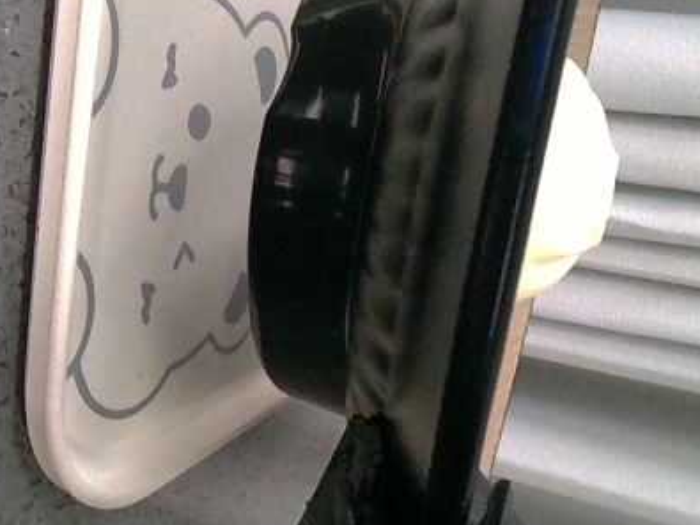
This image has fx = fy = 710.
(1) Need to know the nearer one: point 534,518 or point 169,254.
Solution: point 169,254
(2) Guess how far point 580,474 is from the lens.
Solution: 41.9 cm
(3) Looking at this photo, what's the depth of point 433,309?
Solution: 7.2 cm
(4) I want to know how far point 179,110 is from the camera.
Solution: 16.6 cm
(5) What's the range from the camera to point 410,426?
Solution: 7.6 cm
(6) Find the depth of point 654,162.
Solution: 37.6 cm
